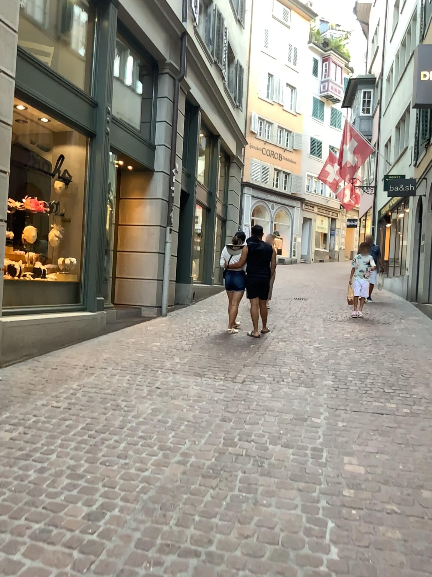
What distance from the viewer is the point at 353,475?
2760 mm

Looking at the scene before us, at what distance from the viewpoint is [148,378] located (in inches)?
175

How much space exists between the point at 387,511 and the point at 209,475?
950 millimetres

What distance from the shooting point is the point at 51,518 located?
224 centimetres

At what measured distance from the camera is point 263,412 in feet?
12.3

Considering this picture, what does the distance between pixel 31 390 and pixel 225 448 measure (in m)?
1.88

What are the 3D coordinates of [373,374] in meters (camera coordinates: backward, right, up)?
(-4.94, 1.63, -0.95)

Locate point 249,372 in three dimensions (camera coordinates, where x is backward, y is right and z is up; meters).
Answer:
(-4.85, 0.35, -0.91)

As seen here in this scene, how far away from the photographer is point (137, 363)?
4945 mm

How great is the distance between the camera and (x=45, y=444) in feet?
9.92

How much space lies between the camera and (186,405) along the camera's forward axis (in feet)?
12.5

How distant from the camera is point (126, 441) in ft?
10.2

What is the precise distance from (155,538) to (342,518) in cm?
90

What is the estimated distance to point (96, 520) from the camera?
2.24 metres

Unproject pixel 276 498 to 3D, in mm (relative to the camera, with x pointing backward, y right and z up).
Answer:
(-2494, 321, -1122)

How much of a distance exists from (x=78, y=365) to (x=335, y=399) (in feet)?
8.17
